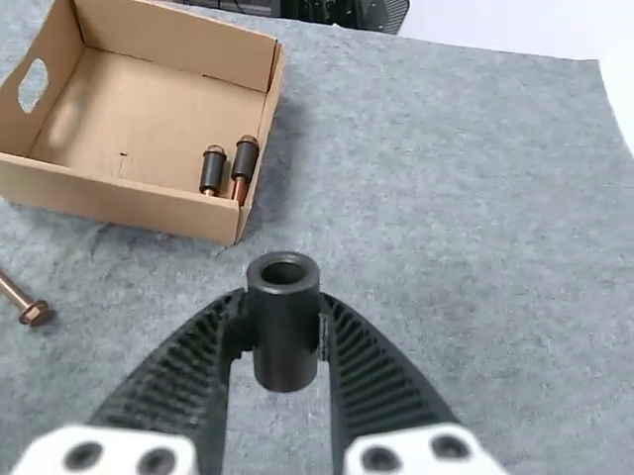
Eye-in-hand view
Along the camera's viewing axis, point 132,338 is 333 mm out.
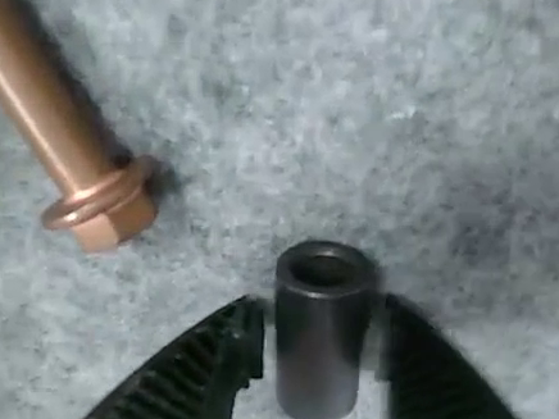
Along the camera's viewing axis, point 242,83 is 97 mm out.
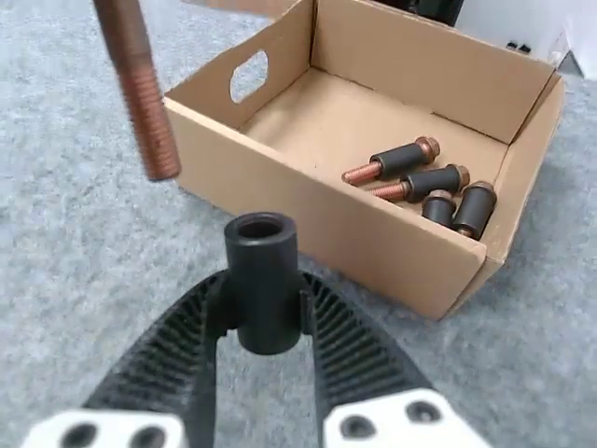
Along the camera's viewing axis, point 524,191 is 217 mm out.
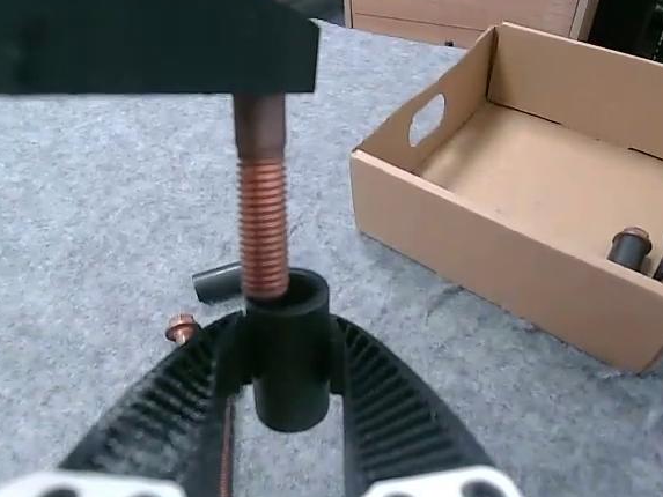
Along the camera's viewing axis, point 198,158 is 429 mm out.
